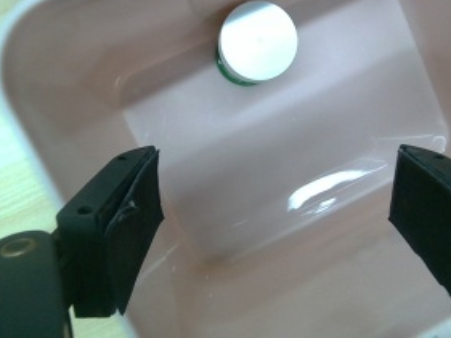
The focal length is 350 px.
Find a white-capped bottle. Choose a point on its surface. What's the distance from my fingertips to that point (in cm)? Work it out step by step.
Where the fingertips would meet: pixel (272, 169), depth ~ 11.4 cm
White-capped bottle: pixel (257, 42), depth ~ 17.7 cm
Ahead = object depth - fingertip depth = 17.7 - 11.4 = 6.3 cm
Right of the fingertips ~ -0.2 cm
Down from the fingertips ~ -6.0 cm
Distance = sqrt(ahead**2 + right**2 + down**2) = sqrt(6.3**2 + (-0.2)**2 + (-6.0)**2) = 8.7 cm
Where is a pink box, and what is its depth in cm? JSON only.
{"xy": [414, 50], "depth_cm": 24.6}
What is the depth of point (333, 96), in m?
0.241
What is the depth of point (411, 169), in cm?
9.1
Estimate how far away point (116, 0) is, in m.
0.123
